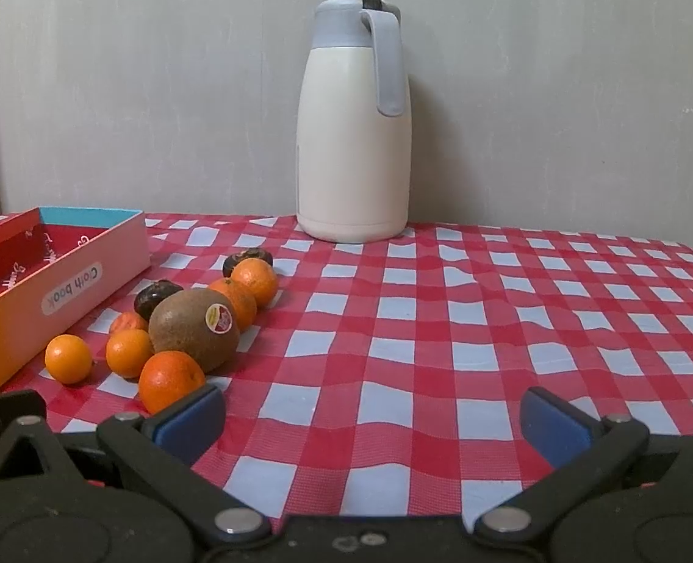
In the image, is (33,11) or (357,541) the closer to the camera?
(357,541)

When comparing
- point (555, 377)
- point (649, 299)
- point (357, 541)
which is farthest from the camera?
point (649, 299)

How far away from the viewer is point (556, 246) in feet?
1.629

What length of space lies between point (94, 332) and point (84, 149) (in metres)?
0.464

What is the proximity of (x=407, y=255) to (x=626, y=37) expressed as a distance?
44.3 cm

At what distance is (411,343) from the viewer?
31.2 centimetres

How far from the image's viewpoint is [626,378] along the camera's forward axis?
10.26 inches

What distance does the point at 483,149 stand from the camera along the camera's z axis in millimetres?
563

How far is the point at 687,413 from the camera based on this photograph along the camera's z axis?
0.221 meters

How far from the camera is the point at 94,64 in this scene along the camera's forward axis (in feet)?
1.876

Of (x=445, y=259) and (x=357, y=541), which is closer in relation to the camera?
(x=357, y=541)

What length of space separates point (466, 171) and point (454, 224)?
0.261 feet

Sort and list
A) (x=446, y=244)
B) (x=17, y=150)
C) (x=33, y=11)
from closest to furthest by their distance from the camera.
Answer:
(x=446, y=244), (x=33, y=11), (x=17, y=150)

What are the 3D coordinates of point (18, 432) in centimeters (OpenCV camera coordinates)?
(-6.9, 3.1, 7.3)

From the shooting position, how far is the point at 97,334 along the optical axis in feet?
1.017

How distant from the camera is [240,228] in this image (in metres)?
0.515

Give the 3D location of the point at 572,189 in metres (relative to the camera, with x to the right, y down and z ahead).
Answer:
(0.311, -0.129, 0.565)

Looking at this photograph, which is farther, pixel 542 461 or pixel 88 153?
pixel 88 153

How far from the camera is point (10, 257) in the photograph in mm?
393

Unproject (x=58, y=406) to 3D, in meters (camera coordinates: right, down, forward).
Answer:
(-0.179, 0.076, 0.233)

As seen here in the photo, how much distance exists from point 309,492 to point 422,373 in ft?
0.378

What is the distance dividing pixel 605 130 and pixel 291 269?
461mm

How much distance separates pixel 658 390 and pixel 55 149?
2.810 feet
